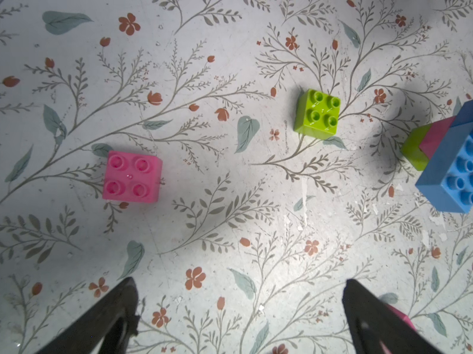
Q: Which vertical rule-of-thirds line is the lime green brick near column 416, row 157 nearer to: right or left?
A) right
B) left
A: A
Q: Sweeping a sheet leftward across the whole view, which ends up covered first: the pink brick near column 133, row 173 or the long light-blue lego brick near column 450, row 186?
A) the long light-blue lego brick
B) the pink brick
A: A
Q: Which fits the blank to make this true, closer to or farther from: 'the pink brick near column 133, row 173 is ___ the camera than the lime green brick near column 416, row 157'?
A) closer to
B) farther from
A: A
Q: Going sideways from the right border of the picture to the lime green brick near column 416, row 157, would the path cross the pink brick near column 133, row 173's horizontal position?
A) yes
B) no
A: B
